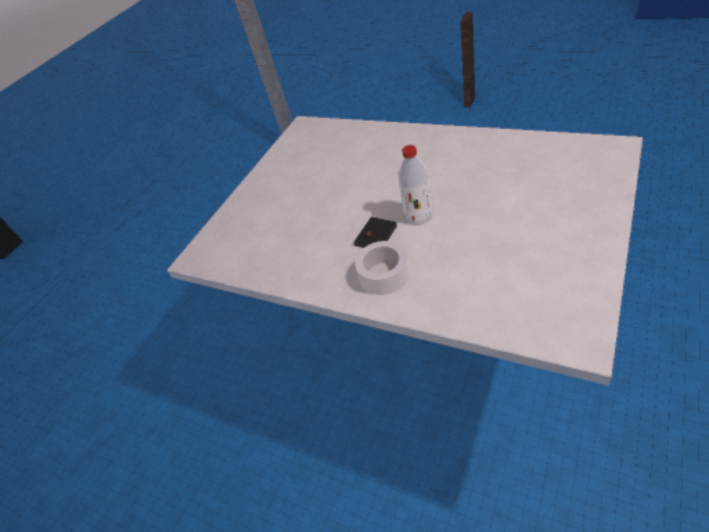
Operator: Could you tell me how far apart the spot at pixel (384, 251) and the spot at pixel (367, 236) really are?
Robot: 7.5 centimetres
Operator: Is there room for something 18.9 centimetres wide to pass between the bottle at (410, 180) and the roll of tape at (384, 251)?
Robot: no
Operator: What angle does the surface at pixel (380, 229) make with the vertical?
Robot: 89 degrees
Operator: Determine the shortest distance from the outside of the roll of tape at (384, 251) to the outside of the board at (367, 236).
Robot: 1.6 centimetres
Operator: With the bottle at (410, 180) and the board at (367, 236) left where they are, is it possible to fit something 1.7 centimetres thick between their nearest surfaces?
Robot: yes
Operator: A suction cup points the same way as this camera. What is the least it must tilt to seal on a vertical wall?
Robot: 46 degrees
